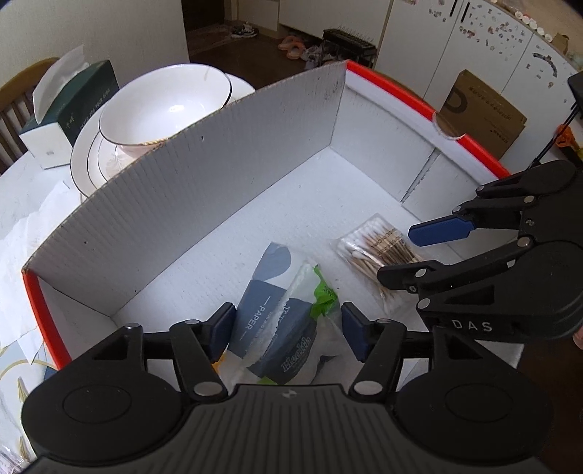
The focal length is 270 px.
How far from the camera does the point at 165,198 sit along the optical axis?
160 mm

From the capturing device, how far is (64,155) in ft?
0.79

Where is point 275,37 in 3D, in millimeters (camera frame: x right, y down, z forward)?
(-116, -1852, 1945)

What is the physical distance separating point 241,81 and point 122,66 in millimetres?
916

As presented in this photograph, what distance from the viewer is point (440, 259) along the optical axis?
0.754 feet

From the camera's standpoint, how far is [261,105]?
0.17m

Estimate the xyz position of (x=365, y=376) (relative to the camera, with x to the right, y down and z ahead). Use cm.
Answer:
(2.1, 3.6, 6.5)

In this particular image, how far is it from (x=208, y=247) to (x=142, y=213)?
0.253 ft

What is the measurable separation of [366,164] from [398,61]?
1657mm

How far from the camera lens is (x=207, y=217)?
0.21 meters

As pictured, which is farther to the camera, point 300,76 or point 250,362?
point 300,76

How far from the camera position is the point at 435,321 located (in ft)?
0.37

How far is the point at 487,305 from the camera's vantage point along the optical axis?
9.4 centimetres

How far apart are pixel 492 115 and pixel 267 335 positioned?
1558 millimetres

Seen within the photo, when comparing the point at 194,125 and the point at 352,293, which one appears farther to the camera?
the point at 352,293

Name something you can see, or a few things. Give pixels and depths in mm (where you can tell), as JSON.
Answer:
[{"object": "dark green tissue box", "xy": [69, 109]}, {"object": "blue-and-white tissue pack", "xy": [280, 310], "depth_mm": 132}]

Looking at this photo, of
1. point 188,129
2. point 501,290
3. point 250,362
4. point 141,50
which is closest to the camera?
point 501,290

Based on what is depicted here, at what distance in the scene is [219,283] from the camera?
20.9 cm
